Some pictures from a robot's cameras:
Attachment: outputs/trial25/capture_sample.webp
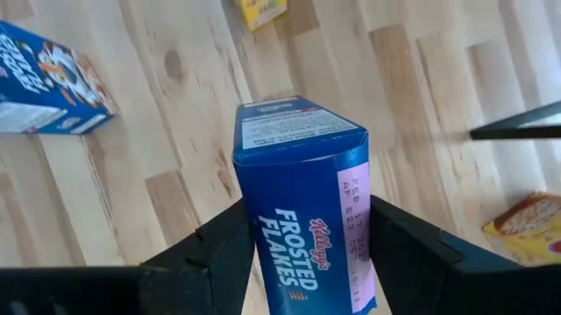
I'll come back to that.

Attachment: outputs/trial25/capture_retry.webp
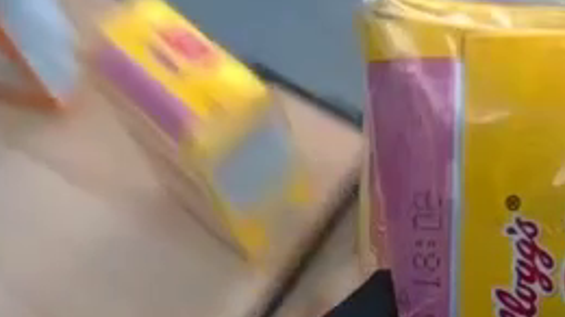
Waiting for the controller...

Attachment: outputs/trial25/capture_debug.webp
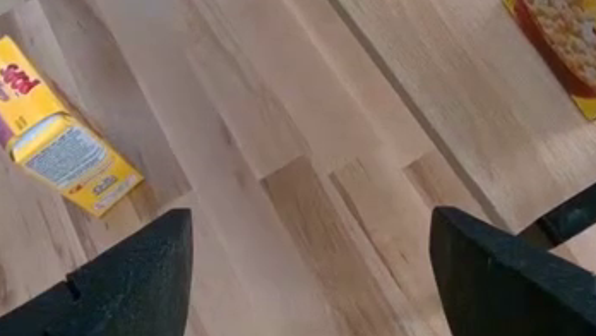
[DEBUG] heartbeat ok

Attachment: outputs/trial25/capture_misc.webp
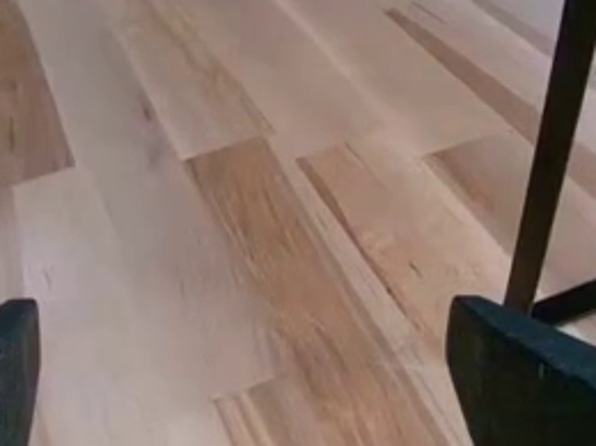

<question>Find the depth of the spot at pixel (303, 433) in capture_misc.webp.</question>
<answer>It's 0.231 metres away.</answer>
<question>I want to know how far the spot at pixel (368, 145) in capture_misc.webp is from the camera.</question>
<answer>About 0.326 metres.</answer>
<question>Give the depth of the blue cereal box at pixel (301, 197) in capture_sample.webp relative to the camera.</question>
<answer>That's 0.083 metres.</answer>
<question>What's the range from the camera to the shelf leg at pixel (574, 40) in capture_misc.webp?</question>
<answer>0.178 metres or so.</answer>
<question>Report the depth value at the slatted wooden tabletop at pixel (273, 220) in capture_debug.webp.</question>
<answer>Estimated at 0.389 metres.</answer>
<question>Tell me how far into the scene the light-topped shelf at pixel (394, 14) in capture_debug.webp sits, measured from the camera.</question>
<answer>0.266 metres.</answer>
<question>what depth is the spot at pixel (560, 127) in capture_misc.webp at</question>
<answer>Looks like 0.195 metres.</answer>
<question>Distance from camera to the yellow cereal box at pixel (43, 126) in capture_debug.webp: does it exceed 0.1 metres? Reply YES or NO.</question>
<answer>YES</answer>
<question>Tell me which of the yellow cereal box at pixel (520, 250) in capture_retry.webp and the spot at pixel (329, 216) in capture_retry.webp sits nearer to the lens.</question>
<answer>The yellow cereal box at pixel (520, 250) in capture_retry.webp, it seems.</answer>
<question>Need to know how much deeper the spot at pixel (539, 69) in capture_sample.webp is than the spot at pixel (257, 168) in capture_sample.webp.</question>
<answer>The spot at pixel (539, 69) in capture_sample.webp is 0.208 metres farther back.</answer>
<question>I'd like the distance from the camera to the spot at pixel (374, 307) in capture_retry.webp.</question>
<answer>The spot at pixel (374, 307) in capture_retry.webp sits about 0.088 metres away.</answer>
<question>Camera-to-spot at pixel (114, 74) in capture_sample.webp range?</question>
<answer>Close to 0.288 metres.</answer>
